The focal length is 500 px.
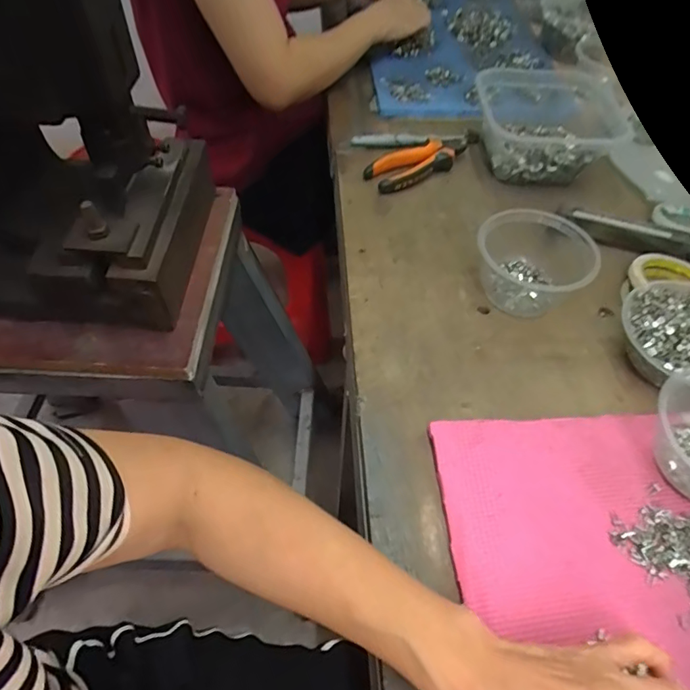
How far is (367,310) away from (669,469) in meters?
0.293

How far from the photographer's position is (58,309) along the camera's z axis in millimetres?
513

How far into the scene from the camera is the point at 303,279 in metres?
1.155

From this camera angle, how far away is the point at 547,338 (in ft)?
1.648

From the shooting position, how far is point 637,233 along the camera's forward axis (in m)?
0.560

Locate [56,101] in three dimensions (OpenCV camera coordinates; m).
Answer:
(-0.233, -0.197, 0.407)

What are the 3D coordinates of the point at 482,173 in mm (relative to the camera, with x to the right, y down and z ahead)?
(179, -223, 656)

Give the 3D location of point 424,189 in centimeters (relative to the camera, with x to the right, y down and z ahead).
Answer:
(9.9, -19.4, 63.0)

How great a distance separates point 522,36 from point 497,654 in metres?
0.971

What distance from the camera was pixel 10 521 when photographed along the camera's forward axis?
0.219 meters

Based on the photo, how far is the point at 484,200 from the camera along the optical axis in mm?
625

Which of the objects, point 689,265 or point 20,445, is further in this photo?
point 689,265

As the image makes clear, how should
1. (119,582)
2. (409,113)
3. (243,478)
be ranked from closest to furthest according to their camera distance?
(243,478) < (409,113) < (119,582)

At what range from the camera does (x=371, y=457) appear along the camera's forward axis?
41.8 centimetres

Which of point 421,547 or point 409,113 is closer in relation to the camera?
point 421,547

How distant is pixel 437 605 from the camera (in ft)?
0.956

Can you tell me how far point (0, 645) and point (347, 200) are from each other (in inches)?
20.58

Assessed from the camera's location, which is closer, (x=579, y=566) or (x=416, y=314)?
(x=579, y=566)

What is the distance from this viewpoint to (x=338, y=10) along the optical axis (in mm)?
938

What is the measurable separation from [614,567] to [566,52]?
838 mm

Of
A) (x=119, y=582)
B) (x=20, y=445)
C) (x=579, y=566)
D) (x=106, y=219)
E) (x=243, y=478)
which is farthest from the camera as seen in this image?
(x=119, y=582)

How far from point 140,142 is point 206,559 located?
425 millimetres

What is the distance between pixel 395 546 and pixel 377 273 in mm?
281
